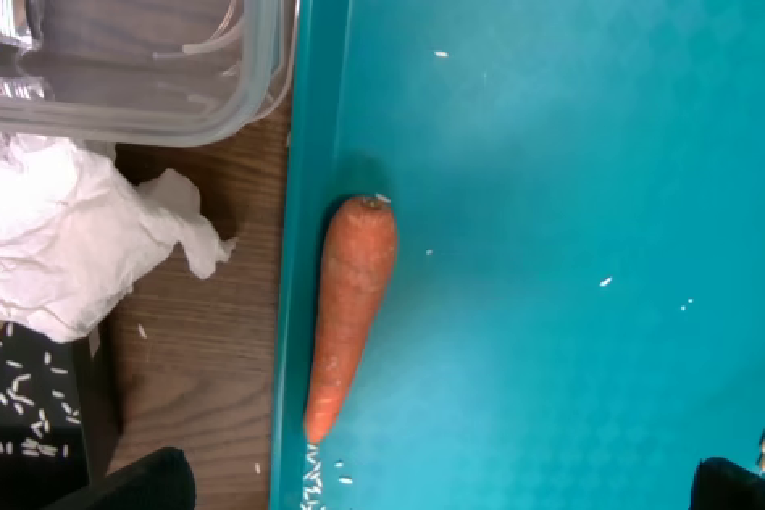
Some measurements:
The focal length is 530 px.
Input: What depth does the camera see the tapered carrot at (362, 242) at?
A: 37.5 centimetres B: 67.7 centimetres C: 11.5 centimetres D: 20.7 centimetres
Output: D
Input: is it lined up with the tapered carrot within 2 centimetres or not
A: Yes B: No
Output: B
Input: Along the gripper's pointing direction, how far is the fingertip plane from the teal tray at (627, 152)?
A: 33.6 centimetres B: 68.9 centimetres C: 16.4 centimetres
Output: C
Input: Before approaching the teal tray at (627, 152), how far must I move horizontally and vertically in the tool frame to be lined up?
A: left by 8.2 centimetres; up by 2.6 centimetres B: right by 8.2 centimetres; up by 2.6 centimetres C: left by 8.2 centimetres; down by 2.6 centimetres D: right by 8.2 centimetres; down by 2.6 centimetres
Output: B
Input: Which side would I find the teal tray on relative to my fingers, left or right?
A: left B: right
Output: B
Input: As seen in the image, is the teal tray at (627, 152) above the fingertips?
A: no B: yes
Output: B
